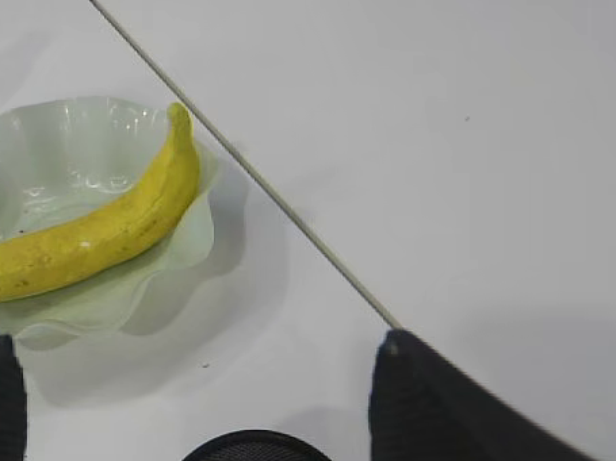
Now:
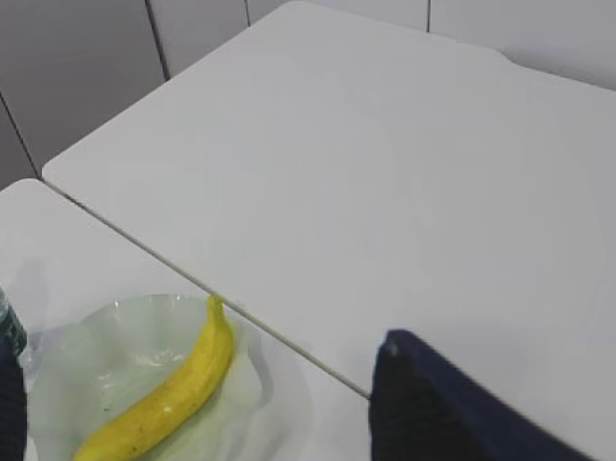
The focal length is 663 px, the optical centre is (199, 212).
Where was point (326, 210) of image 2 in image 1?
[396, 50]
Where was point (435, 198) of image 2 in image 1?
[557, 59]
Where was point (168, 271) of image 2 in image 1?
[162, 88]
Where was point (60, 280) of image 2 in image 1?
[30, 74]
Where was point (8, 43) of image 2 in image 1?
out of view
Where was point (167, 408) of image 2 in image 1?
[85, 243]
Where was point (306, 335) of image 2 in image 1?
[311, 199]
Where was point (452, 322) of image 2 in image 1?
[528, 224]
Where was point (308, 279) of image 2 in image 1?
[339, 130]
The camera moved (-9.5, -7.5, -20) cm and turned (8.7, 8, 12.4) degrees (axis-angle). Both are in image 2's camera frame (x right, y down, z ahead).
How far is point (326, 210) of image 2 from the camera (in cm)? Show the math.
In image 1: (396, 50)
Lens distortion: small
Corrected for the turn = (396, 50) rotated by (-8.7, -8, -12.4) degrees = (269, 130)
Disparity in y = 130 - 210 = -80 px
Pixels from centre = 130 - 212 = -82 px
Depth = (focal length · move down - pixels from centre · move ahead) / disparity = (663 · (-7.5) - (-82) · (-20)) / (-80) = (-4972.5 - 1640) / (-80) = -6612.5 / (-80) = 82.7 cm
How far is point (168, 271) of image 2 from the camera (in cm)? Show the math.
In image 1: (162, 88)
Lens distortion: small
Corrected for the turn = (162, 88) rotated by (-8.7, -8, -12.4) degrees = (54, 209)
Disparity in x = 54 - 168 = -114 px
Pixels from centre = 54 - 199 = -145 px
Depth = (focal length · move right - pixels from centre · move ahead) / disparity = (663 · (-9.5) - (-145) · (-20)) / (-114) = (-6298.5 - 2900) / (-114) = -9198.5 / (-114) = 80.7 cm
